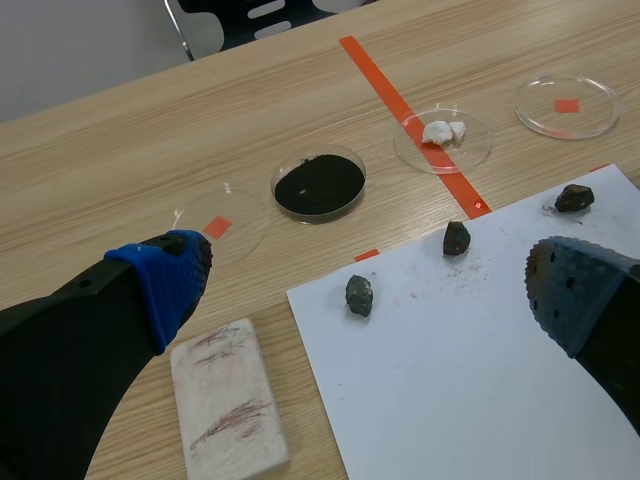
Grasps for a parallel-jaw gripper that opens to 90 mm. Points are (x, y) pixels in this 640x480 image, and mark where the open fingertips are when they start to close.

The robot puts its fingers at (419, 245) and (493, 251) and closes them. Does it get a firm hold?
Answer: Yes

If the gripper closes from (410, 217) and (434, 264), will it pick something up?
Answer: No

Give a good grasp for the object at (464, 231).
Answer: [[430, 238], [482, 250]]

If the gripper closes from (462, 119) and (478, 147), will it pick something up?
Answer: No

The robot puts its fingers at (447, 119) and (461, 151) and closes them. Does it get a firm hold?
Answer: Yes

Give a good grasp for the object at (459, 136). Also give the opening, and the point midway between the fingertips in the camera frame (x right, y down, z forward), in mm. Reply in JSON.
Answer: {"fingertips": [[432, 117], [448, 159]], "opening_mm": 61, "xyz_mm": [111, -105, 376]}

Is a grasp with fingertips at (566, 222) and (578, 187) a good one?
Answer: Yes

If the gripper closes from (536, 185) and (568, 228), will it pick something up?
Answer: No

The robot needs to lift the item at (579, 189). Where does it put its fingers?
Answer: [[558, 181], [588, 224]]

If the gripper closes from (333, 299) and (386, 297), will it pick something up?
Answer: Yes

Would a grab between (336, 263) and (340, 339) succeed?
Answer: No

